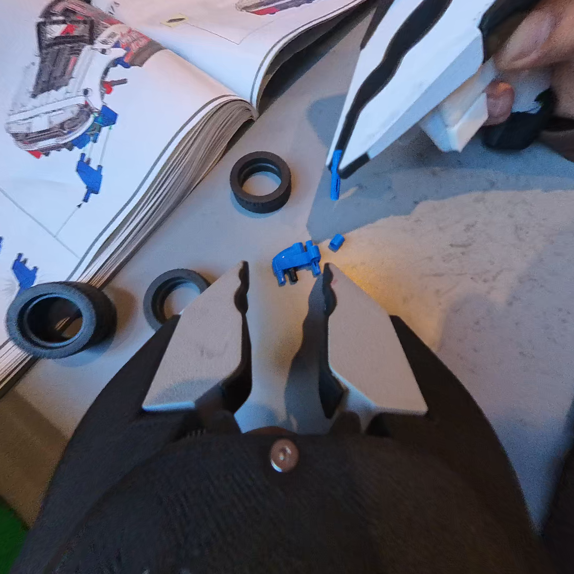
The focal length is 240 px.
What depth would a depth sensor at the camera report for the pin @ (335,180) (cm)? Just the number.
12.9
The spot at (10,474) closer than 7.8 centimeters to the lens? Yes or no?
No
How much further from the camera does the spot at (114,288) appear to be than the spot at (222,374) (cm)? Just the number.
9.5
